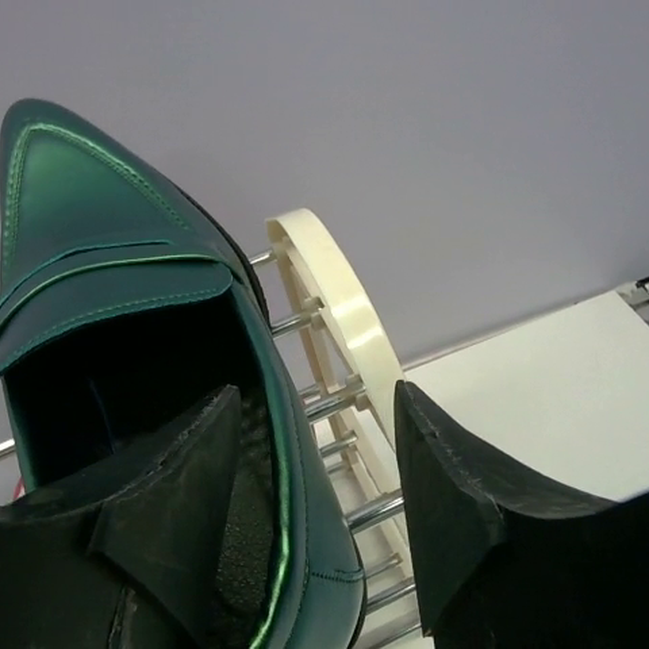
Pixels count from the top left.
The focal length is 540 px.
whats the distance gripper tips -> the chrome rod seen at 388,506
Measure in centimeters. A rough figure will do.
Approximately 10 cm
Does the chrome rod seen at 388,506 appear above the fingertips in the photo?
No
